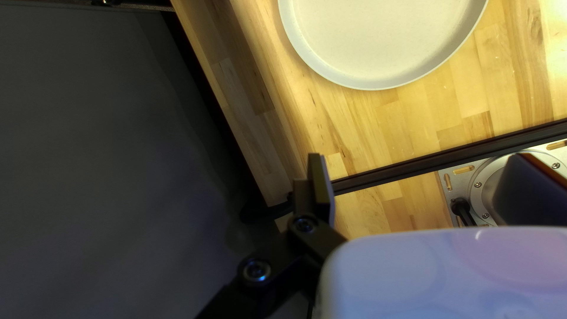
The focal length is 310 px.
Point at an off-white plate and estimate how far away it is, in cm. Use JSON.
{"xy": [373, 43], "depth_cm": 41.8}
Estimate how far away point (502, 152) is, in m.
0.434
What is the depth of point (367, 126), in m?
0.466
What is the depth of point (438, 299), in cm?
6.2
